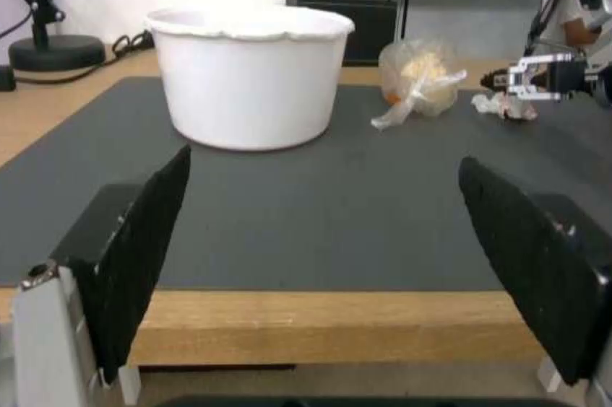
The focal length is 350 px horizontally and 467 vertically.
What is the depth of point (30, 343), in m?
0.064
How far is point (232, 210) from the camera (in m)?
0.270
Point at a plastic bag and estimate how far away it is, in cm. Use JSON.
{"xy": [418, 84], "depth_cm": 43.5}
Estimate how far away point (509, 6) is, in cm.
295.2
